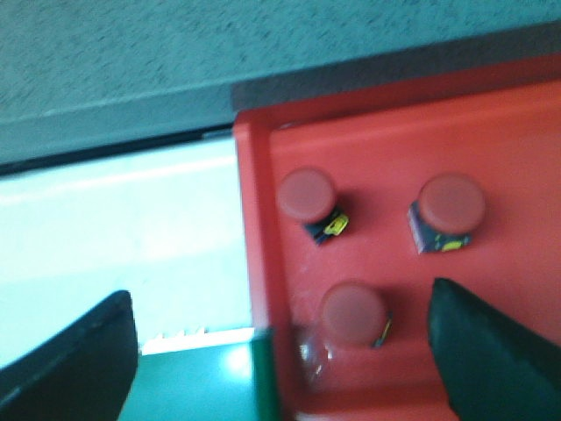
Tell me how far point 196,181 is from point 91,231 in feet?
0.331

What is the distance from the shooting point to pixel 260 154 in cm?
34.6

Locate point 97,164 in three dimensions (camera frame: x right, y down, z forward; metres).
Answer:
(-0.163, -0.033, 0.393)

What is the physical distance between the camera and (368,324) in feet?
0.781

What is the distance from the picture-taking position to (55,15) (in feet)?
1.069

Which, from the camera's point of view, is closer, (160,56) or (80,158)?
(160,56)

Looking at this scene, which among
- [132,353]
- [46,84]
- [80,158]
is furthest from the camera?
[80,158]

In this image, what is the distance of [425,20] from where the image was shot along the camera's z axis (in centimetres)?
26.9

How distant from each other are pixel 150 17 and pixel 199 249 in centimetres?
17.7

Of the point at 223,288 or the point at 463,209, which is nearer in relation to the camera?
the point at 463,209

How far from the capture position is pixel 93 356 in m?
0.090

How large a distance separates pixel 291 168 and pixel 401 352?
161mm

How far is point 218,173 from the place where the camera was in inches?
14.55

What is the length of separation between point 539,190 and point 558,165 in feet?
0.080

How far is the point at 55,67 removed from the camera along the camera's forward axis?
31.1cm

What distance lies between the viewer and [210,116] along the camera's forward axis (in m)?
0.327

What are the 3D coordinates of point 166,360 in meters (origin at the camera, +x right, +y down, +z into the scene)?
(-0.067, 0.096, 0.261)

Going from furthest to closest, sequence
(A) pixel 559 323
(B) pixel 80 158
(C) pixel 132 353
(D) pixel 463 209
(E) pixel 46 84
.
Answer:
(B) pixel 80 158, (E) pixel 46 84, (A) pixel 559 323, (D) pixel 463 209, (C) pixel 132 353

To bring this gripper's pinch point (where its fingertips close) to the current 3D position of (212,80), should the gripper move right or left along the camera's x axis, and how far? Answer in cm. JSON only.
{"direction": "left", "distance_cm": 4.6}

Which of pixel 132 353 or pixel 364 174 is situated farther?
pixel 364 174

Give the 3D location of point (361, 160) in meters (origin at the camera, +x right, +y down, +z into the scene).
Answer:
(0.067, -0.032, 0.345)

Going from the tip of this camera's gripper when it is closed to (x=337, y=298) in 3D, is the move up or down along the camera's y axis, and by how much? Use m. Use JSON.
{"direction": "down", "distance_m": 0.024}

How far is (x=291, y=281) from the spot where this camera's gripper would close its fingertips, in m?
0.212

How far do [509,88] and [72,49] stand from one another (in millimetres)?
328

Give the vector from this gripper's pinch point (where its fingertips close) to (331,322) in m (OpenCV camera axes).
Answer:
(0.027, 0.036, 0.126)

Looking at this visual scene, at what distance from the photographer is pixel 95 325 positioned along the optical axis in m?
0.092

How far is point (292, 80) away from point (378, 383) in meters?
0.213
